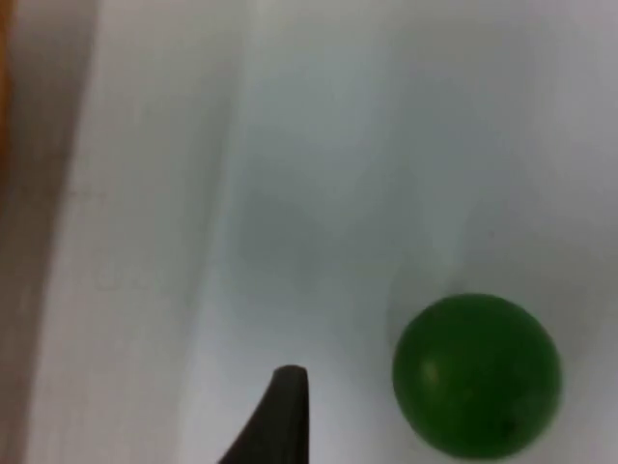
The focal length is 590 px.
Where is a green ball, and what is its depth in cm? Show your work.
Location: (477, 379)
Edge pixels: (393, 376), (560, 376)
Size in the image = 560 - 393 = 167 px
True size ~ 4.2 cm
Distance = focal length * true size / size in the image = 590 * 4.2 / 167 = 14.8 cm
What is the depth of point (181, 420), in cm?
18.4
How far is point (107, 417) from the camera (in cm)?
18.5
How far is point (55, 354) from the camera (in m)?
0.187
